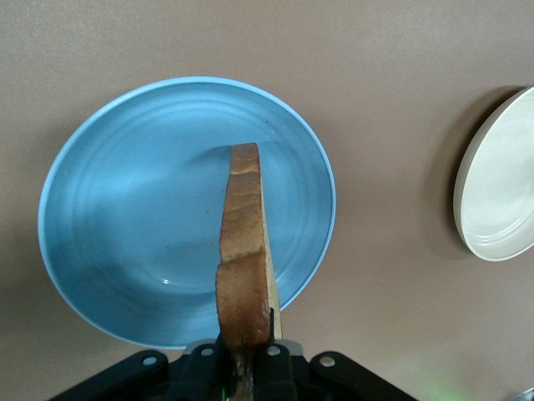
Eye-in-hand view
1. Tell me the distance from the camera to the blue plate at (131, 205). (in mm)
Approx. 220 millimeters.
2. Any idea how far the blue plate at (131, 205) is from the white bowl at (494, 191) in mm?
Approx. 379 millimeters.
